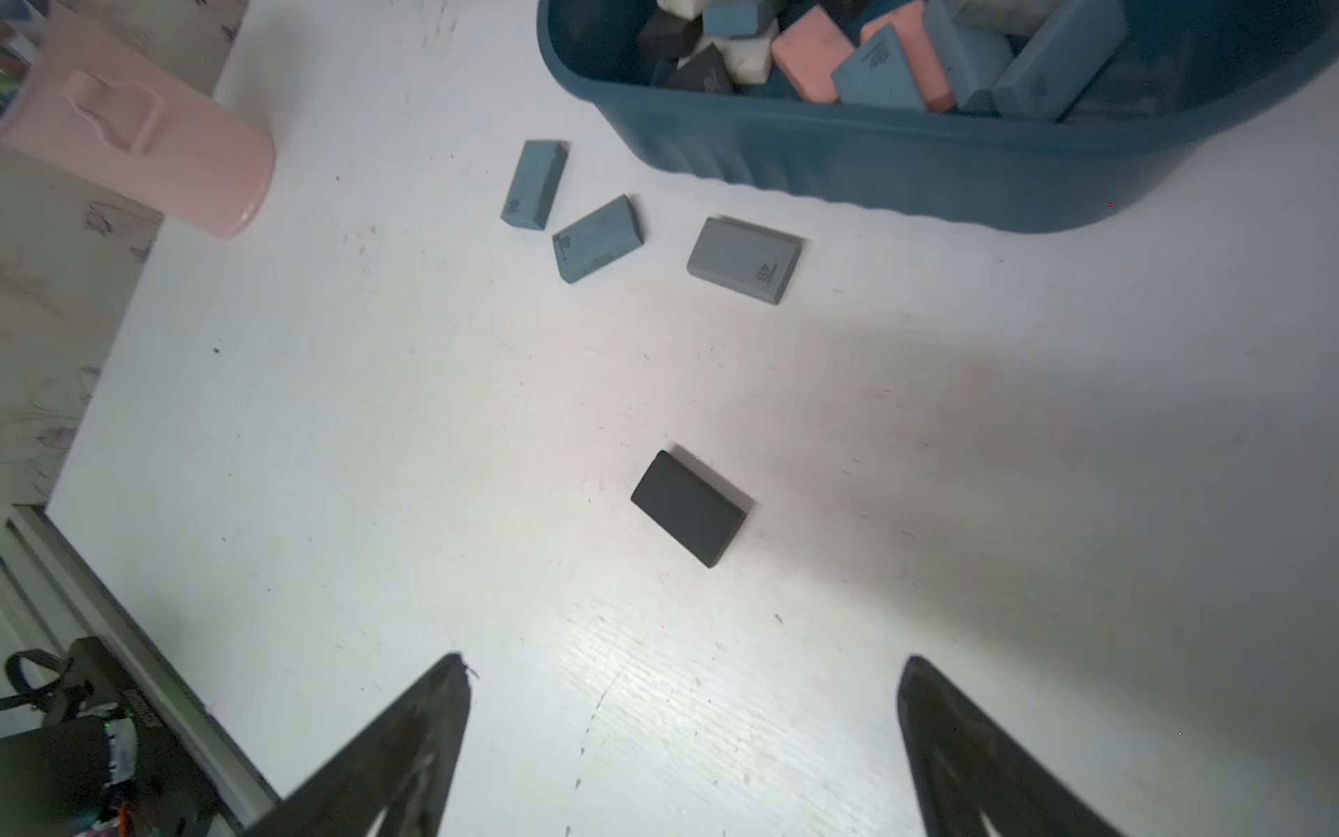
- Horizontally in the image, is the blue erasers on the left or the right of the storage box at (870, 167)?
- Left
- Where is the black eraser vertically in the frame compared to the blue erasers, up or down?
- Down
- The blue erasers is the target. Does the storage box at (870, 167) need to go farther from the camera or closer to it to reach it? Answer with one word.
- Farther
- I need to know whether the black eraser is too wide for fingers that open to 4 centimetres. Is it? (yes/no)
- No
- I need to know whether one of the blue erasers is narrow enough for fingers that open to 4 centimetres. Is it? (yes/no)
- Yes
